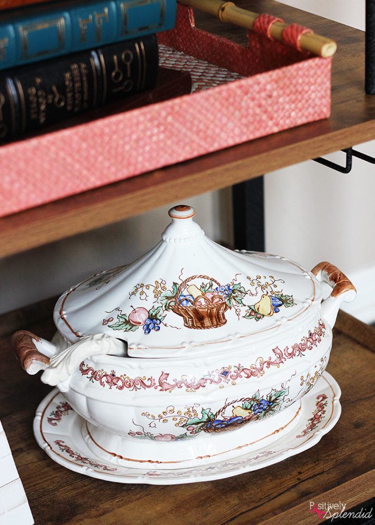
Is the gap between the camera and the tureen handle located at (337,290) smaller than 300 cm?
Answer: yep
Camera distance of the scalloped underplate? Reply in plain English.
Answer: Approximately 116.2 cm.
What is the Euclidean distance between the ceramic soup tureen located at (188,349) and the tureen lid located at (189,296)? Reply in plain English.
Answer: roughly 6.0 cm
Range to the point at (342,448)? Reply in plain English.
Answer: 117.1 cm.
How far does the camera sit from the ceramic soup tureen? Reply in plain English.
Answer: The depth is 106.4 cm.
